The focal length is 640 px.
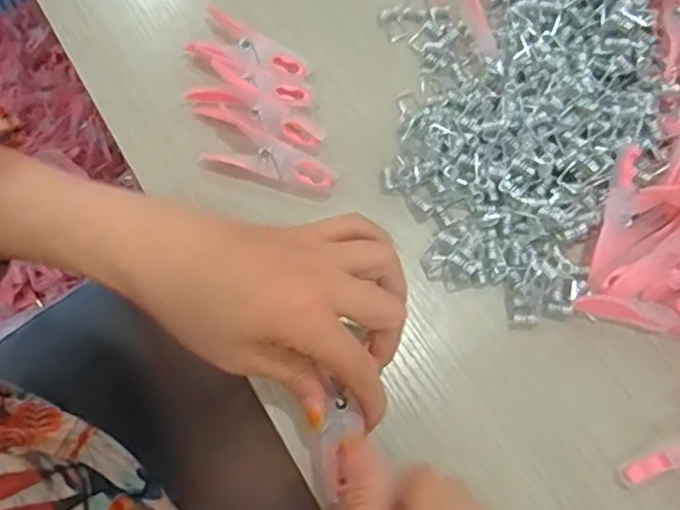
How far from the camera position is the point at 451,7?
424 millimetres

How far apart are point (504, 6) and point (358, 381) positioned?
0.899 ft

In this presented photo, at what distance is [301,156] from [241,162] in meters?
0.035

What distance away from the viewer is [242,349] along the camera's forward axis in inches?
11.64

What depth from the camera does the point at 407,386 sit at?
35.3cm

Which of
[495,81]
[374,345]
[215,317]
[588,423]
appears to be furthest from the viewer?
[495,81]

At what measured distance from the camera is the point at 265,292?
290 mm

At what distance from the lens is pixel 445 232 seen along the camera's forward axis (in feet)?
1.227

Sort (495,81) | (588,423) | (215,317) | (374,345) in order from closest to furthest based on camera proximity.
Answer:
1. (215,317)
2. (374,345)
3. (588,423)
4. (495,81)

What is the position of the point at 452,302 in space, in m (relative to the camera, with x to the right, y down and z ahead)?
(0.061, 0.026, 0.368)

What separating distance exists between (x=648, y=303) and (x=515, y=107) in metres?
0.132

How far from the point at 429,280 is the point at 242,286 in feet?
0.406

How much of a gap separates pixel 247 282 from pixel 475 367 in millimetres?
143

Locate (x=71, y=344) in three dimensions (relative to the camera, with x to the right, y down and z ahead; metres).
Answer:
(-0.226, 0.075, 0.530)

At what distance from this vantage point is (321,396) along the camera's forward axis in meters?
0.313

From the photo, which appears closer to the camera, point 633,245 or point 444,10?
point 633,245

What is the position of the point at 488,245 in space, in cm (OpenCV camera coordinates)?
(8.3, -0.6, 37.4)

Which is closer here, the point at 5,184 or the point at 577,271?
the point at 5,184

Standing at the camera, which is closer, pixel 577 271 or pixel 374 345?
pixel 374 345

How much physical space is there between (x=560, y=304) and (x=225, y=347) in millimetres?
188

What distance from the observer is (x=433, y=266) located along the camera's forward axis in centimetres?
36.9

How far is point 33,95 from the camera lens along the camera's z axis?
0.955 meters

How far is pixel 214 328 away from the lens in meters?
0.290
